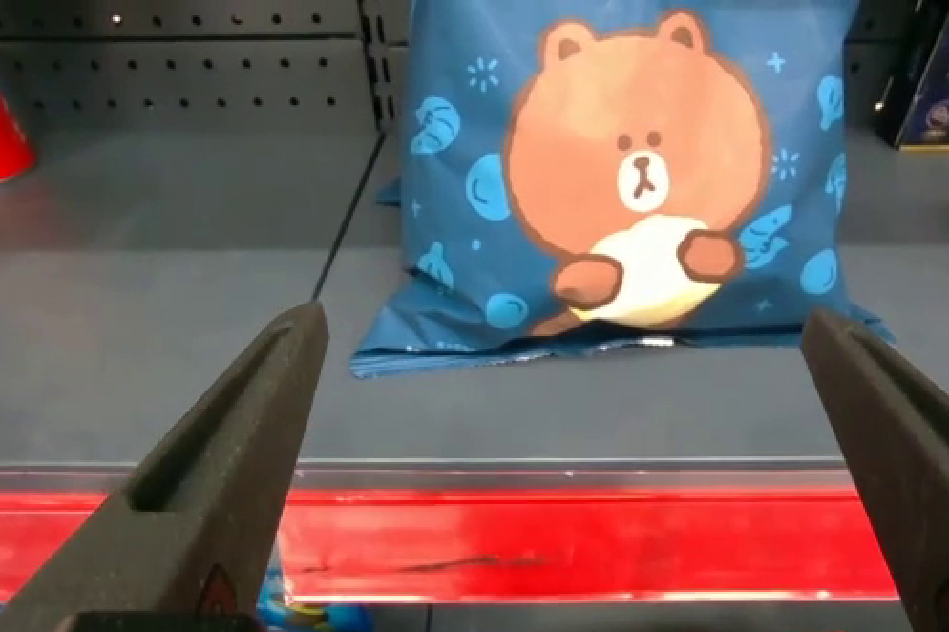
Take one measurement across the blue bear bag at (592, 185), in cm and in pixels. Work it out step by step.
True size ≈ 17.1 cm
Edges: (399, 188), (844, 182)
Size in pixels = √((844 − 399)² + (188 − 182)²) = 445 px
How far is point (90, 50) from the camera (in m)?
0.412
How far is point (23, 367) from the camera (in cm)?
25.2
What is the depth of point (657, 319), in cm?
24.4
